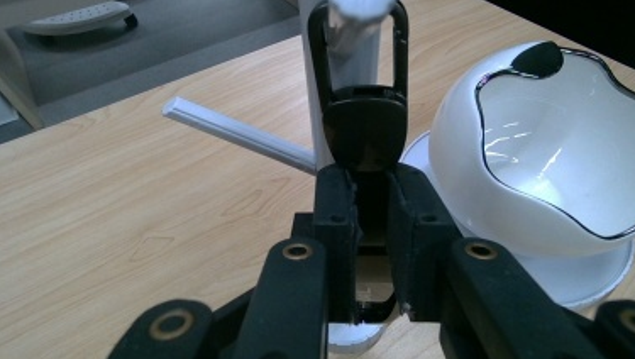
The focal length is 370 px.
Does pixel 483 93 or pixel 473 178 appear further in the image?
pixel 483 93

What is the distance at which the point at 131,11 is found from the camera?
5.828 feet

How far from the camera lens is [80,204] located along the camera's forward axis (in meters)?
0.296

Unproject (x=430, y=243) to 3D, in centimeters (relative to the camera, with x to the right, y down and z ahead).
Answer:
(2.4, 1.3, 7.7)

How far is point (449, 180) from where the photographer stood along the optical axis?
21.3 cm

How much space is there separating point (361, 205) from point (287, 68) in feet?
1.087

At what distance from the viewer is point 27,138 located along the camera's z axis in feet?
1.139

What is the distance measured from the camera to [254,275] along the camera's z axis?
9.89 inches

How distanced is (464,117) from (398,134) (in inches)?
4.88

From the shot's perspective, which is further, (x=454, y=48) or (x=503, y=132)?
(x=454, y=48)

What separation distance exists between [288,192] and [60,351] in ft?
0.575

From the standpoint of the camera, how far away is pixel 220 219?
28.1 cm

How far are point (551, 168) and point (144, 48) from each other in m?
1.677

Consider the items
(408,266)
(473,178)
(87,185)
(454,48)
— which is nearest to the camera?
(408,266)

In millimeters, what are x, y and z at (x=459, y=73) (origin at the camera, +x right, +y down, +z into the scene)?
(152, -113, 385)

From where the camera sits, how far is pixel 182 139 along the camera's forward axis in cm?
33.7

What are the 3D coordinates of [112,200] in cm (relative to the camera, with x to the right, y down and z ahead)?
(-16.2, 1.7, 29.7)

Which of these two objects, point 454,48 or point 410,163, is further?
point 454,48

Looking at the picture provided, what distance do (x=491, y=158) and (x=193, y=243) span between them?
0.226m

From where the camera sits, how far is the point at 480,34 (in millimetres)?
431

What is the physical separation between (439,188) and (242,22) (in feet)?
5.461

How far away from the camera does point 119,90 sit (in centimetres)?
138.6

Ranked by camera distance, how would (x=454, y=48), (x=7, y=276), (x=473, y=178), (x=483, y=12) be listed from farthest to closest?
(x=483, y=12)
(x=454, y=48)
(x=7, y=276)
(x=473, y=178)
